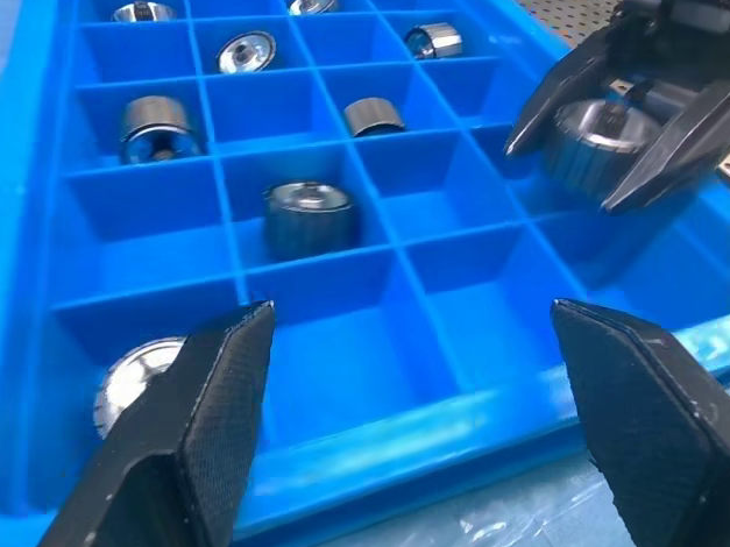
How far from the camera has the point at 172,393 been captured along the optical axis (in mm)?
65

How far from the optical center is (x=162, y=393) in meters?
0.066

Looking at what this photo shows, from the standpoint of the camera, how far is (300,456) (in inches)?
3.67

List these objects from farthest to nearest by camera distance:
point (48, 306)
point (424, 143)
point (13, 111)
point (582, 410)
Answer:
point (424, 143) > point (13, 111) > point (48, 306) > point (582, 410)

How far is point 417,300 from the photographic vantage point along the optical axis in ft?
0.504

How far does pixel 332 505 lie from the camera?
9.0 centimetres

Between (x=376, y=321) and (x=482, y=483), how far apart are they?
0.234 feet

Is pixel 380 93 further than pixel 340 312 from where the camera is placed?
Yes

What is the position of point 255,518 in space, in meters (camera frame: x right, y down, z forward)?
(-0.021, 0.046, 0.085)

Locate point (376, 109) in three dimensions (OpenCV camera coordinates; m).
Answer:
(0.005, -0.077, 0.214)

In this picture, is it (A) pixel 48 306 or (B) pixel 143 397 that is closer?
(B) pixel 143 397

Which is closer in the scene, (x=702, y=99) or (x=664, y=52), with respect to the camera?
(x=702, y=99)

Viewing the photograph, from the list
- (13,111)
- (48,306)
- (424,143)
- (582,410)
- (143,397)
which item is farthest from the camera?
(424,143)

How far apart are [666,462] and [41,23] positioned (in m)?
0.255

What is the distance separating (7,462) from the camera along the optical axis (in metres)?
0.089

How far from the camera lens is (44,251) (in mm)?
129

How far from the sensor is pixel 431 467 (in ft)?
0.325

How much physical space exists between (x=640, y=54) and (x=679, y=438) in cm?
17.9

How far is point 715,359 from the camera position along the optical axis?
0.126 m

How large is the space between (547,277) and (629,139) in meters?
0.057

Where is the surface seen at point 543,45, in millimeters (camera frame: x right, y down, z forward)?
(90, -116, 229)

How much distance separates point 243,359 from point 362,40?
0.779 ft

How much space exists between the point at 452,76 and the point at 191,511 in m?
0.242
